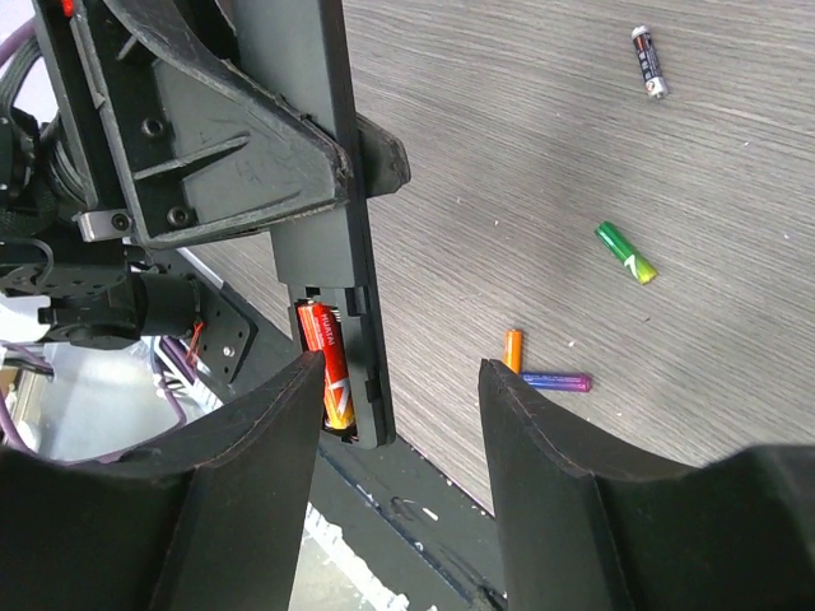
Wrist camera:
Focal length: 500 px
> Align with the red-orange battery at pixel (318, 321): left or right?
Left.
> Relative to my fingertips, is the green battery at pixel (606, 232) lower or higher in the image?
Higher.
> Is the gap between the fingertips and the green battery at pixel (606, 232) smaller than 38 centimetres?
Yes.
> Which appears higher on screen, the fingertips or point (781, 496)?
The fingertips.
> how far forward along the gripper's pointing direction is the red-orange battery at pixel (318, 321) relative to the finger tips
Around 0.015 metres.
